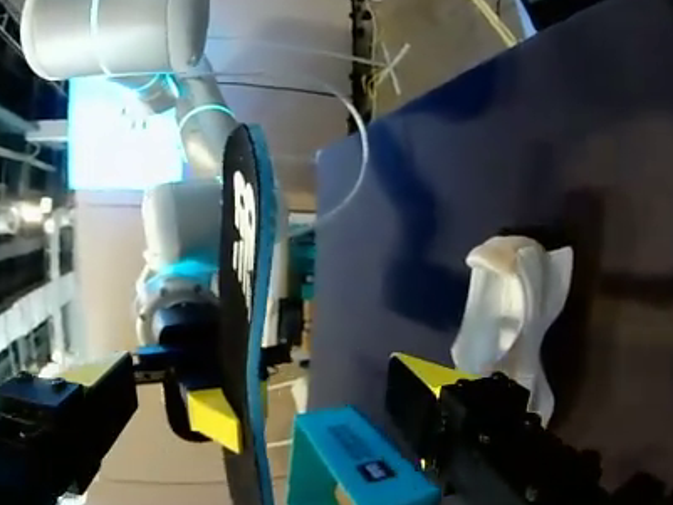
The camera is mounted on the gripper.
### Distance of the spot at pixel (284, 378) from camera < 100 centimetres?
No

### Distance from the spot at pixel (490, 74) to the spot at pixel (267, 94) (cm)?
191

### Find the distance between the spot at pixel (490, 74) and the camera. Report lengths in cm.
42

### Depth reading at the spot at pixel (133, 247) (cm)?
202

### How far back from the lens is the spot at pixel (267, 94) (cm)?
205

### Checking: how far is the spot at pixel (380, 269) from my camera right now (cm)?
72

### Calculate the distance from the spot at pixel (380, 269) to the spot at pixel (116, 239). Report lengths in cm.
194

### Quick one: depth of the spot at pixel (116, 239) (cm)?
196

